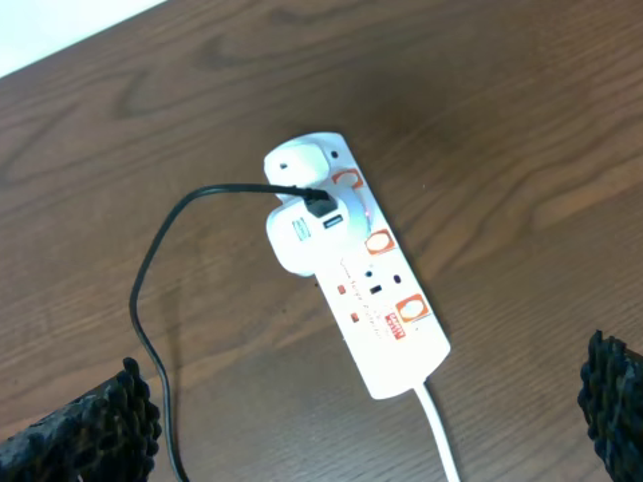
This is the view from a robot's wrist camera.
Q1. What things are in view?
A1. A white power strip, a white USB charger, a black cable, a white cord, a wooden surface and two dark textured gripper fingers.

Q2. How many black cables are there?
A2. One black cable.

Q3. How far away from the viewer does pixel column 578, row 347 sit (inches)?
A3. About 11.9 inches.

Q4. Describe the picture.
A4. A white power strip with reddish-orange switches lies on a brown wood-grain surface, with a white charger and a black cable plugged in, between dark gripper fingers at the edges.

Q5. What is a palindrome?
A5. A palindrome is a word or phrase that reads the same forwards and backwards.

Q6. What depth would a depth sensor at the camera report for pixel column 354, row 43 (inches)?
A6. About 15.3 inches.

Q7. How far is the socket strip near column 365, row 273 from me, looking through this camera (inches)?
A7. About 12.4 inches.

